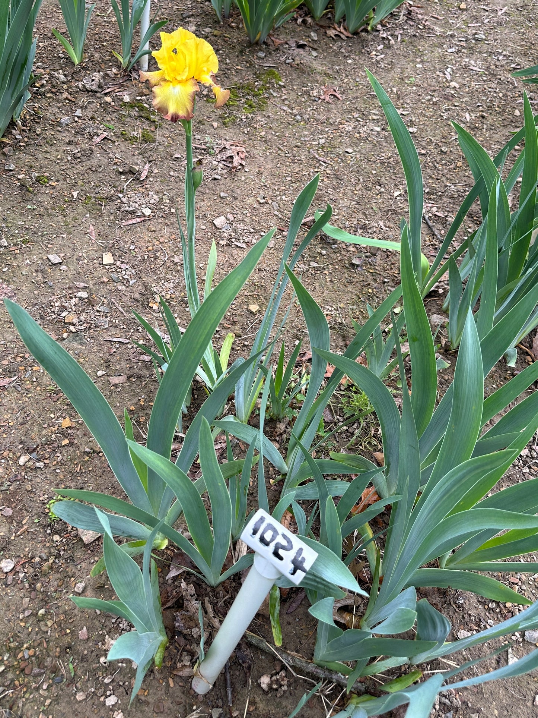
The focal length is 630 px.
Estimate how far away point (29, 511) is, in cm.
100.8
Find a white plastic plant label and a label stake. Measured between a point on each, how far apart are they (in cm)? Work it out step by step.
White plastic plant label: at (278, 546), depth ≈ 64.0 cm
Label stake: at (255, 589), depth ≈ 70.5 cm
Difference across the image ≈ 7.1 cm
Depth difference = 70.5 - 64.0 = 6.5 cm
Straight-line distance = √(difference across the image² + depth difference²) = √(7.1² + 6.5²) = 9.6 cm
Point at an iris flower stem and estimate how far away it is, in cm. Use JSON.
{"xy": [190, 224], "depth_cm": 92.4}
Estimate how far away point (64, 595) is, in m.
0.932
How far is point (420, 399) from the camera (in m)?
0.864
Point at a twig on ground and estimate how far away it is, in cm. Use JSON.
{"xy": [303, 663], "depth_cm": 88.9}
